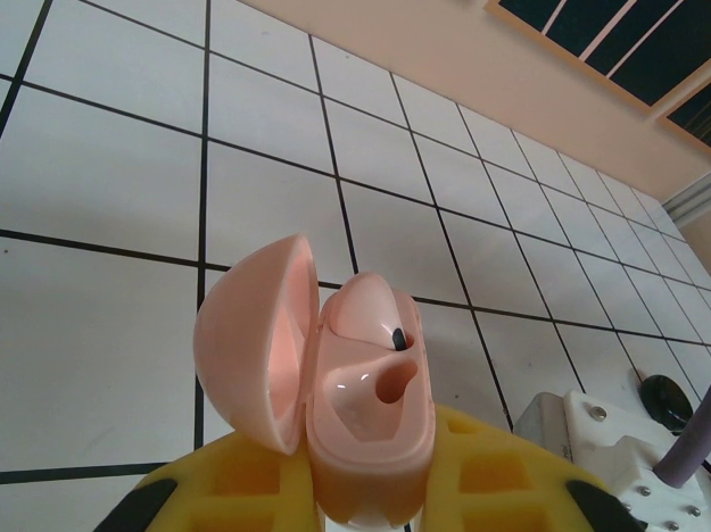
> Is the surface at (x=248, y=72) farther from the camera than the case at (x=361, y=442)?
Yes.
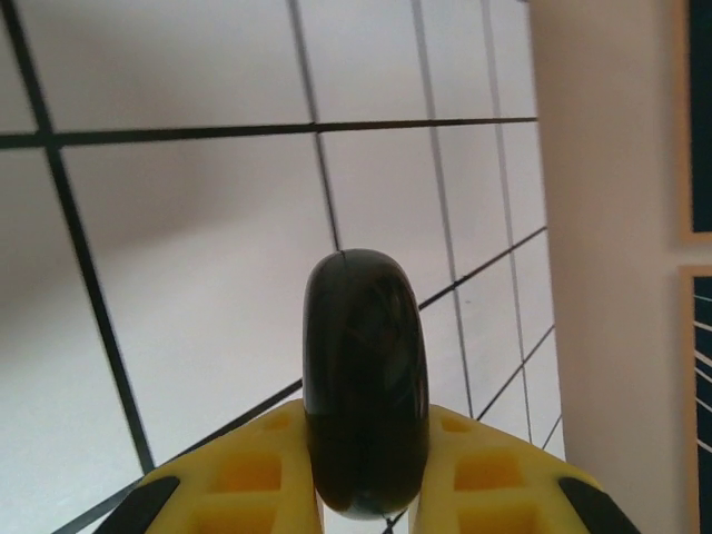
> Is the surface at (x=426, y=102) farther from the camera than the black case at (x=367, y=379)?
Yes.
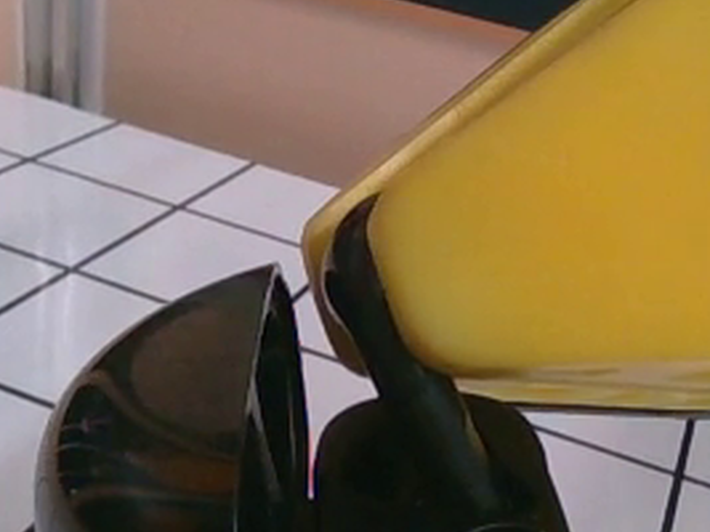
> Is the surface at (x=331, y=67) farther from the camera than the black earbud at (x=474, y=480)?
Yes.
